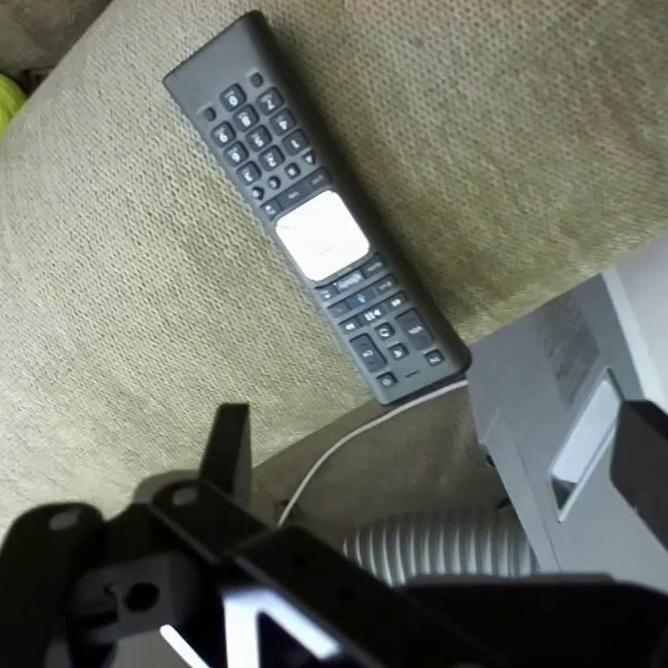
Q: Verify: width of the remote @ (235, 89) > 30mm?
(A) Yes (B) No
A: (A)
